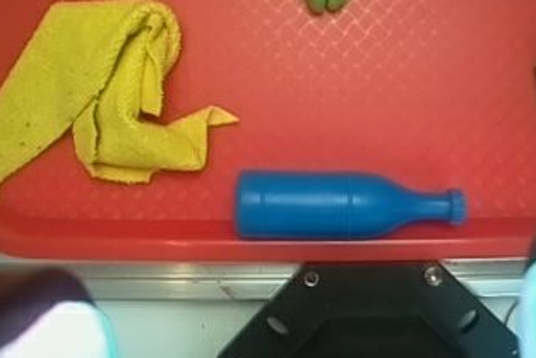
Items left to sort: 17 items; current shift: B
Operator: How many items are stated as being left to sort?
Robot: 17 items
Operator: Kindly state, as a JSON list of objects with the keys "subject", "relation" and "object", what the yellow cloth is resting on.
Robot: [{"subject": "yellow cloth", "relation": "on", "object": "red tray"}]
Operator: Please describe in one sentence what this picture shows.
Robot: The picture shows a red tray seen from above, holding a crumpled yellow cloth, a blue toy-like bottle lying on its side and a partly visible green object, with dark gripper hardware along the lower edge.
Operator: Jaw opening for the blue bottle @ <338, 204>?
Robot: 3.1 cm
